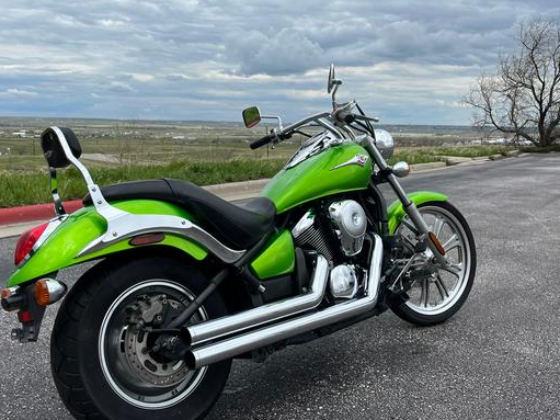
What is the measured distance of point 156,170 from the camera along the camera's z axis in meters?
11.6

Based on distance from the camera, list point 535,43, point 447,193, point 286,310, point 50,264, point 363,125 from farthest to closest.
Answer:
point 535,43 > point 447,193 > point 363,125 > point 286,310 > point 50,264

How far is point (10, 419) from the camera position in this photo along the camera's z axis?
2882 mm

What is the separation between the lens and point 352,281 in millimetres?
3277

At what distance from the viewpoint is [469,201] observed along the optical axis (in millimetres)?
10646

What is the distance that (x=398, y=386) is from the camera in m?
3.29

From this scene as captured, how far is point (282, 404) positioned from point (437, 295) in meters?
2.13

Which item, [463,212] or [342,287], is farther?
[463,212]

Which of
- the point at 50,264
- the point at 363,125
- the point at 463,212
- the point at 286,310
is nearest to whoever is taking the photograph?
the point at 50,264

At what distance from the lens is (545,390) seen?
3.25 metres

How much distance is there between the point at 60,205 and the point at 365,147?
1.81 m

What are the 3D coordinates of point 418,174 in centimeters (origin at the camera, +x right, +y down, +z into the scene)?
(376, -95, 1628)

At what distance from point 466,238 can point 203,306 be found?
7.86 ft

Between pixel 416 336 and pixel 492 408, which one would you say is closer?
pixel 492 408

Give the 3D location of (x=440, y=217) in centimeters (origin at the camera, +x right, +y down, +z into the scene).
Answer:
(116, 6, 434)

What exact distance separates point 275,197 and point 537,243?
4.93 m

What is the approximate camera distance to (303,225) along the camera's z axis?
3204mm

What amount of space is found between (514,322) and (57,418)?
317 centimetres

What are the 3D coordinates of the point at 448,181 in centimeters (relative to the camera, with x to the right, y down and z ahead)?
(404, -68, 1434)

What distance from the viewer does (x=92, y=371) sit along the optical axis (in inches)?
95.2

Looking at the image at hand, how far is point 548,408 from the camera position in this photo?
305 cm

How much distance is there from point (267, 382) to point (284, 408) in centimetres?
32
